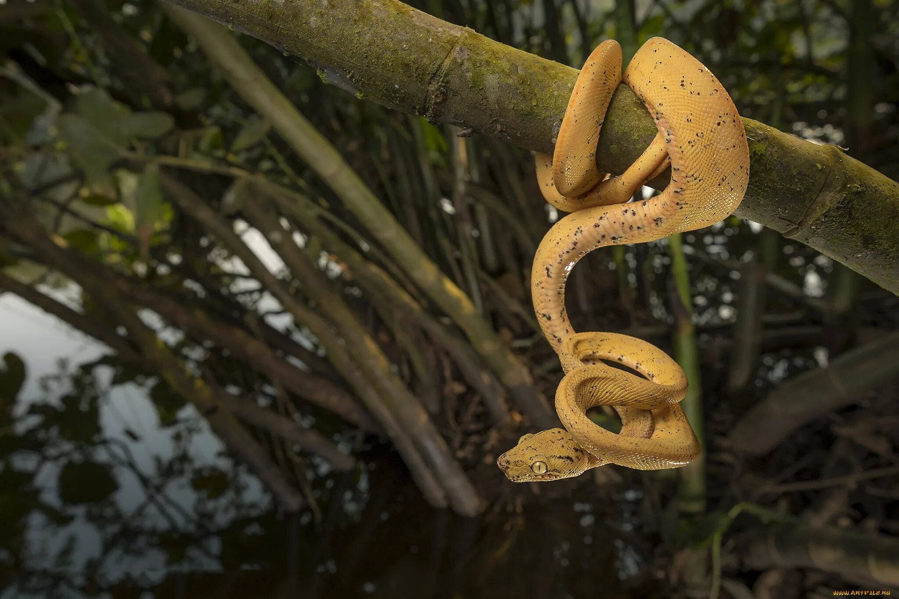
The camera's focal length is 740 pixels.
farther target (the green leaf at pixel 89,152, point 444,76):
the green leaf at pixel 89,152
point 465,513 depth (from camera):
150.1 cm
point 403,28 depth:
53.6 cm
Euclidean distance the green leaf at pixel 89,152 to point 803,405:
123.5 cm
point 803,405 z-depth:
128.9 cm
